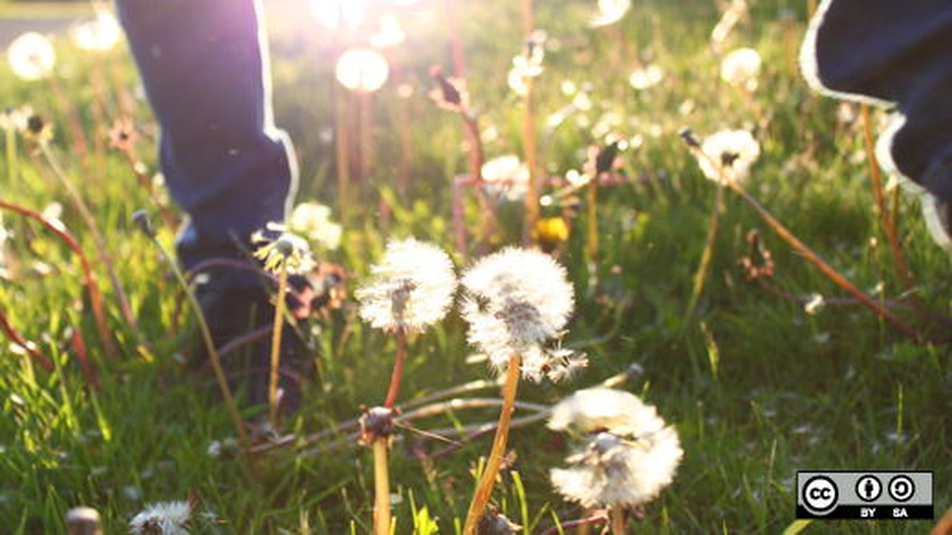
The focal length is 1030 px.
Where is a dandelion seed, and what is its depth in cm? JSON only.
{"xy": [616, 449], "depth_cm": 32.9}
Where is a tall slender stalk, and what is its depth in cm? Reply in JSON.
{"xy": [205, 338], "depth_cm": 43.1}
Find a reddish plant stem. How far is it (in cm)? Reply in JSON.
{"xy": [806, 250], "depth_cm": 52.4}
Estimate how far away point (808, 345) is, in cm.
56.3
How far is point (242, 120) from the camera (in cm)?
62.2
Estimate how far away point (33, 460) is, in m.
0.51
